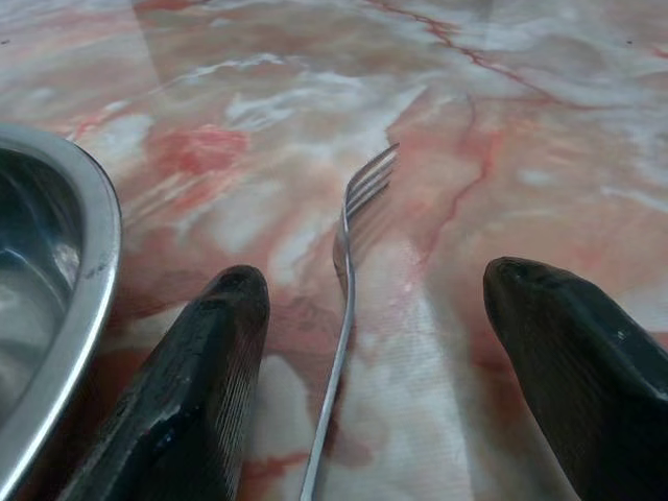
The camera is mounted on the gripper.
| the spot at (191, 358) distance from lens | 2.5 in |
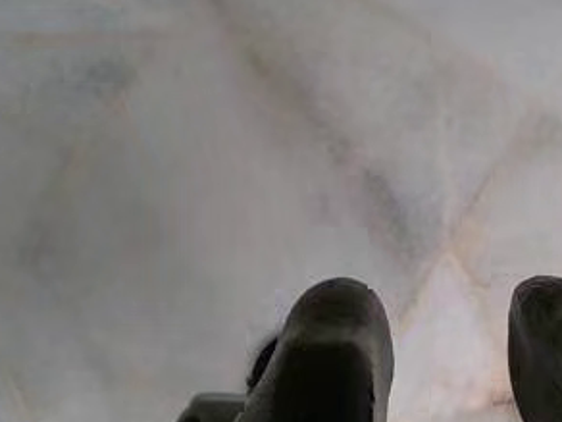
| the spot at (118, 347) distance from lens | 27.0 in |
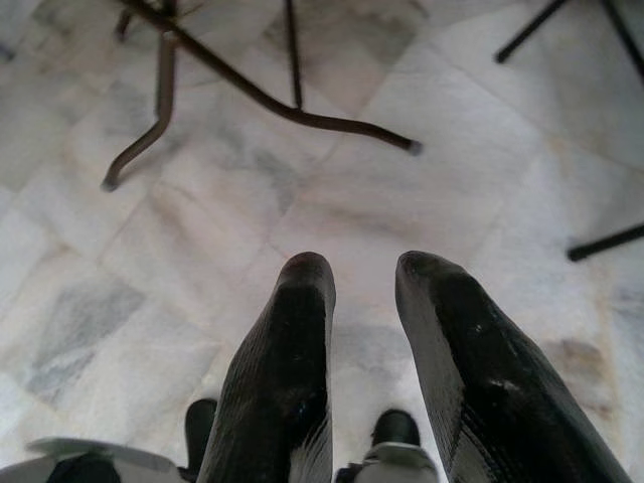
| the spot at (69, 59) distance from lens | 39.2 in |
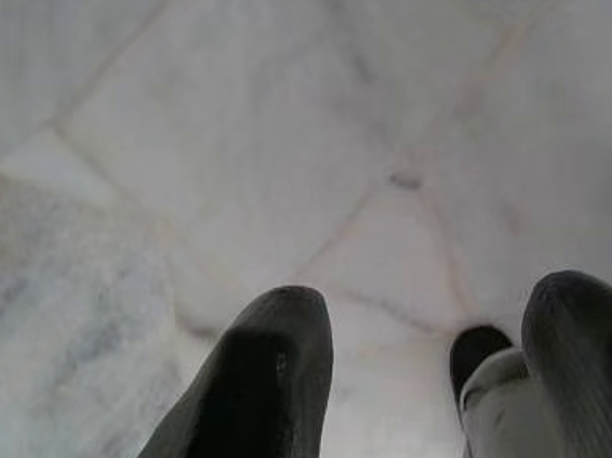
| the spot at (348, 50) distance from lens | 27.4 in |
